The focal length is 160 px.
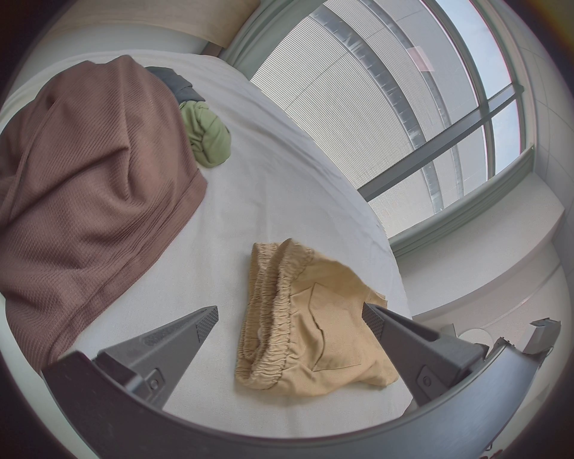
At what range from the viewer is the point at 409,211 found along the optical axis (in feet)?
4.573

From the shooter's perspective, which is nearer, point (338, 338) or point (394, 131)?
point (338, 338)

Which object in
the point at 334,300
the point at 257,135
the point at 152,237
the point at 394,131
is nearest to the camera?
the point at 152,237

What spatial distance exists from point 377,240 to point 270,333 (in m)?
0.909

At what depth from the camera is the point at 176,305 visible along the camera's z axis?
4.45 inches

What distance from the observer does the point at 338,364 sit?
158 mm

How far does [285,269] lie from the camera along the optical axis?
5.84 inches

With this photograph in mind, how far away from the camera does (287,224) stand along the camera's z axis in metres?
0.286

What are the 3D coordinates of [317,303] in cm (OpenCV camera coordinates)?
(4.3, 10.4, 20.4)

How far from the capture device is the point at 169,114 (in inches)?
5.65

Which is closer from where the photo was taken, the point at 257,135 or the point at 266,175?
the point at 266,175

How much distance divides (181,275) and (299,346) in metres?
0.140

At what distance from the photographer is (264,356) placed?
0.349ft

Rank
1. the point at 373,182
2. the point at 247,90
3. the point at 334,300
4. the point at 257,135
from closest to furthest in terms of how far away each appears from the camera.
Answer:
the point at 334,300 < the point at 257,135 < the point at 247,90 < the point at 373,182

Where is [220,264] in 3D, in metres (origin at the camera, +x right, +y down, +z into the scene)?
(-0.076, 0.040, 0.165)

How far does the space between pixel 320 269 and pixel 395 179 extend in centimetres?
143.6

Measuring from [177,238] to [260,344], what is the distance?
13.5 cm

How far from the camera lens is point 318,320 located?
0.586 feet

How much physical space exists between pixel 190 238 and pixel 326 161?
88.9cm

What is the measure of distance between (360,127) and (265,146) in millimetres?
1066

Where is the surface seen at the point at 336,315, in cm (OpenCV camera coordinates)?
(8.1, 13.9, 22.6)

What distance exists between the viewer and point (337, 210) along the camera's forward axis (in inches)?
20.43

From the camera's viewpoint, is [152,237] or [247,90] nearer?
[152,237]
